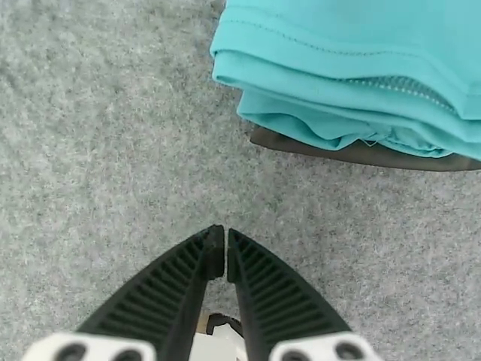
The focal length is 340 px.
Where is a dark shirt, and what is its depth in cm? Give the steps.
Position in the image: (340, 153)
Endpoints: (363, 164), (366, 144)
Size in pixels = √((366 − 363)² + (164 − 144)²) = 20 px
Real size ≈ 1.1 cm
Depth = focal length × real size ÷ size in pixels = 340 × 1.1 ÷ 20 = 18.7 cm
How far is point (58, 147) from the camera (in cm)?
19.6
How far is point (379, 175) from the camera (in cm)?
20.7
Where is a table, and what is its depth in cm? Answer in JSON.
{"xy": [91, 150], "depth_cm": 19.7}
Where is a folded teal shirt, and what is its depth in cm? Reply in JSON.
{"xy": [361, 75], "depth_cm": 13.3}
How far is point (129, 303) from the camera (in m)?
0.089
